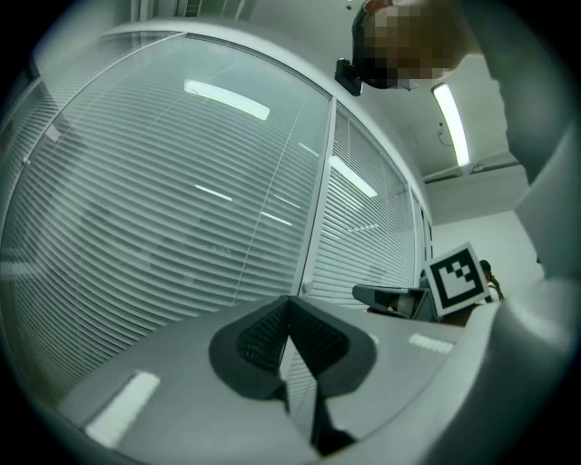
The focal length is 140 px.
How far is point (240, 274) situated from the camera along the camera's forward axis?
12.46 inches

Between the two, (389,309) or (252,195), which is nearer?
(389,309)

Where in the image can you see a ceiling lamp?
[451, 123]

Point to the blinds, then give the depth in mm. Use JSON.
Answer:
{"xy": [182, 227], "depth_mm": 264}

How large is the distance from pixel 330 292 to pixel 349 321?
16.47 inches

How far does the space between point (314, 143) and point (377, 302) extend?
1.946ft

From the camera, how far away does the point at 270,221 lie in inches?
14.84

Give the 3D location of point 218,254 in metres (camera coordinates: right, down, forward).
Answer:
(-0.171, 0.054, 0.298)

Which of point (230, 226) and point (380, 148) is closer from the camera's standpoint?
point (230, 226)

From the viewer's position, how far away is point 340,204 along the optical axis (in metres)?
0.530

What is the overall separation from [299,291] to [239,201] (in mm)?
300

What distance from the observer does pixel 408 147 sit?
1.489 meters

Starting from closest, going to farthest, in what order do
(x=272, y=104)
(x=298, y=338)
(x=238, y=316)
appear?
(x=238, y=316) < (x=298, y=338) < (x=272, y=104)

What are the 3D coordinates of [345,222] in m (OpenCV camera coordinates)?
(0.216, -0.036, 0.525)

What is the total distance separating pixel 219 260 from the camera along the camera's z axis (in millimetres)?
298

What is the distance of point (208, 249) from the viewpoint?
28.8cm

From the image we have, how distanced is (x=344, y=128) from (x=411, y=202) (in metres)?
0.932

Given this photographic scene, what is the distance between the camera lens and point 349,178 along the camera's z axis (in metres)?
0.594

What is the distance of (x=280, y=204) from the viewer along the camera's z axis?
40.1 centimetres
